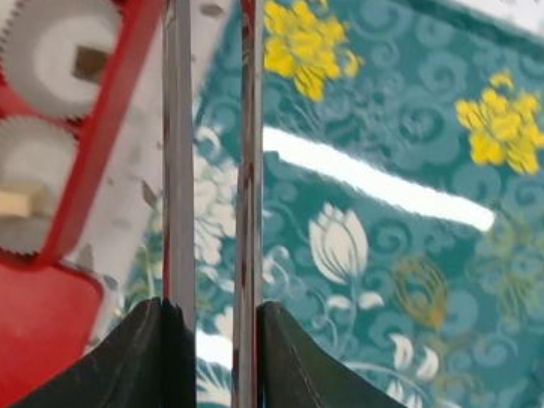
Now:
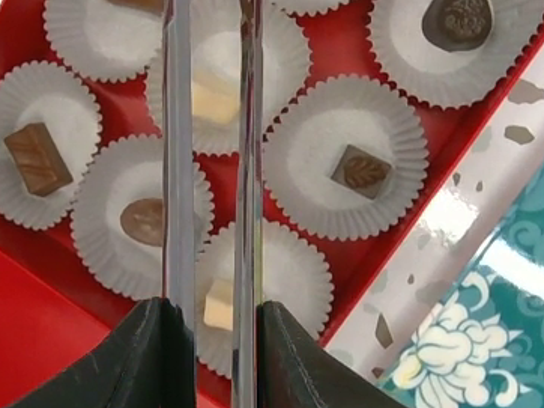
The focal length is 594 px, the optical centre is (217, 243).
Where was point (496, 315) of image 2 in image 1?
[230, 158]
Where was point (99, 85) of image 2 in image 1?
out of view
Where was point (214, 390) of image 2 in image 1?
[2, 259]
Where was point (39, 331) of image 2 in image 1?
out of view
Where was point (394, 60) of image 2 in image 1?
out of view
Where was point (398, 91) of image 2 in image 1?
out of view
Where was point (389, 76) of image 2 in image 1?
out of view
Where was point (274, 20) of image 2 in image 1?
out of view
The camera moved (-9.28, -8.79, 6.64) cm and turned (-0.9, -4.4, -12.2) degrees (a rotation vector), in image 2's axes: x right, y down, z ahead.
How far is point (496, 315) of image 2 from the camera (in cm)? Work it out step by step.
Match in image 1: (230, 158)
Lens distortion: small
With the camera's turn undone = (230, 158) rotated by (0.9, 4.4, 12.2) degrees = (294, 158)
Disparity in x = 294 - 496 = -202 px
Pixels from centre = 294 - 217 = 77 px
Depth = (focal length · move right - pixels from centre · move ahead) / disparity = (594 · (-9.28) - 77 · 6.64) / (-202) = (-5512.32 - 511.28) / (-202) = -6023.6 / (-202) = 29.8 cm
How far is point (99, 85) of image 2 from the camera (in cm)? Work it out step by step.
Match in image 1: out of view, so can't triangulate
Estimated depth ≈ 29.8 cm
